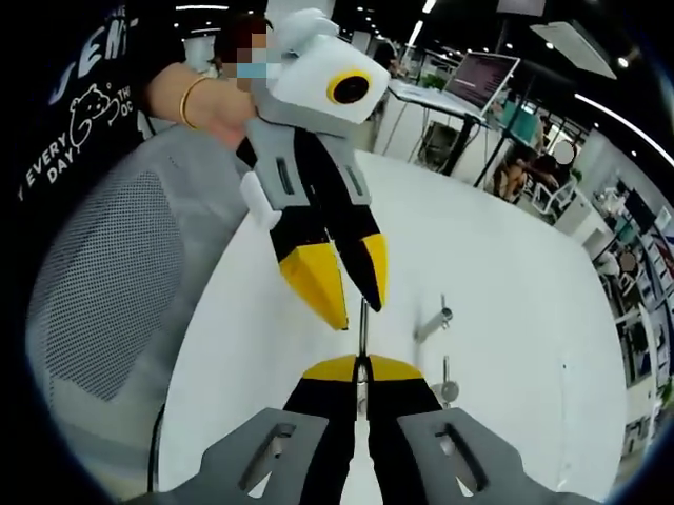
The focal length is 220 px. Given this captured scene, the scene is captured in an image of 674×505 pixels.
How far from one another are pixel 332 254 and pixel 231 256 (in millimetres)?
197

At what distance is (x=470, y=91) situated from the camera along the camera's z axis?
46.8 centimetres

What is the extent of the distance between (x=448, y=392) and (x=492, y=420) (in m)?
0.136

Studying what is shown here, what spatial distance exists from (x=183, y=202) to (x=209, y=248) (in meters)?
0.076

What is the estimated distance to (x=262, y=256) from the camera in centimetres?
26.0

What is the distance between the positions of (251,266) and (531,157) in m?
2.528

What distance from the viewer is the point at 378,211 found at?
355 millimetres

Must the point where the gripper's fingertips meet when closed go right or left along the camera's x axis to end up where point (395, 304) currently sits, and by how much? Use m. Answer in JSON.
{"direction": "right", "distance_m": 0.048}

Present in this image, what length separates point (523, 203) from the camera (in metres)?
1.684

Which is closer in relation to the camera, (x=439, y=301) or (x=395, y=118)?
(x=439, y=301)

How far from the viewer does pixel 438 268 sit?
0.304 metres

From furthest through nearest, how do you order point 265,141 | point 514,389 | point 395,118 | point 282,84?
point 395,118
point 514,389
point 265,141
point 282,84

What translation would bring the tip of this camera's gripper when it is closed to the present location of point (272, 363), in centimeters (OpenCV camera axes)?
(-8.0, 4.1, 6.1)

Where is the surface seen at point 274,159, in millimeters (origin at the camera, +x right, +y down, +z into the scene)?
(-42, -53, 109)

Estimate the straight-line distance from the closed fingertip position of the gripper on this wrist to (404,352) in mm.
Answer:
114

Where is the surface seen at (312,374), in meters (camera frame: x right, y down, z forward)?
(-0.016, 0.049, 0.083)

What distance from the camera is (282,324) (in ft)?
0.702

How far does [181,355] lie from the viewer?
0.163m

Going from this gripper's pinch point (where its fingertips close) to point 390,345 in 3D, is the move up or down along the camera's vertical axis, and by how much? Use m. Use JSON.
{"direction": "down", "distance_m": 0.033}

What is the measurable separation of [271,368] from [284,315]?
0.059 meters

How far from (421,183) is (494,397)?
421 millimetres

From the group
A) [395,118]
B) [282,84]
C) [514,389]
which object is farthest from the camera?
[395,118]

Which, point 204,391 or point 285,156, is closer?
point 285,156

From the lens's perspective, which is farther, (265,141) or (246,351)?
(246,351)

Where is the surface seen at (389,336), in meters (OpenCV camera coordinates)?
(0.041, 0.086, 0.229)

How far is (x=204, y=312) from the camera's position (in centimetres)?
19.8

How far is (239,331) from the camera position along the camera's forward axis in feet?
0.647
